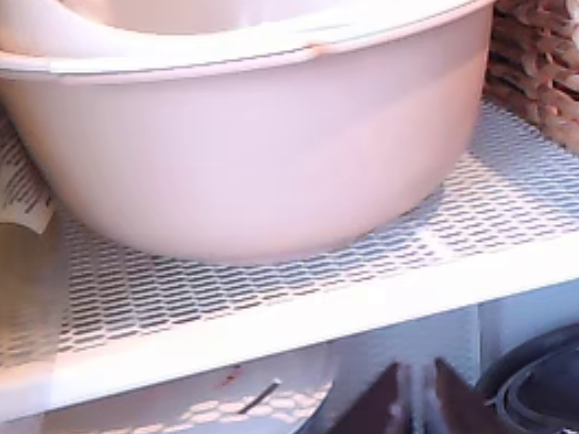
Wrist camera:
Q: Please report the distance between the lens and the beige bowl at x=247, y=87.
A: Estimated at 34.9cm.
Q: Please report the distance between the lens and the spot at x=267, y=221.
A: Estimated at 39.7cm.
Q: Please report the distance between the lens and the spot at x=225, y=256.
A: Estimated at 41.2cm.
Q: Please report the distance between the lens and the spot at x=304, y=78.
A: Estimated at 34.9cm.
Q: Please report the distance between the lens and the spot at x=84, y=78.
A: Estimated at 34.9cm.
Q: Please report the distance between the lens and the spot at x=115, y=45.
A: Estimated at 35.2cm.
